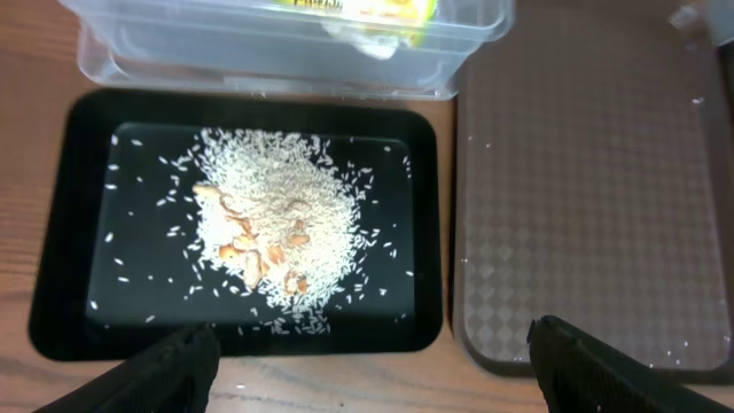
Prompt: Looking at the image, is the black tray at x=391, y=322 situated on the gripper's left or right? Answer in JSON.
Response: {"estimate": "right"}

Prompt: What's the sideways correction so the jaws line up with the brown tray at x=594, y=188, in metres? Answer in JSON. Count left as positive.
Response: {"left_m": -0.219}

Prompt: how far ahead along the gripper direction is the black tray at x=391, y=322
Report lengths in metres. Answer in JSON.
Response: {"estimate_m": 0.160}

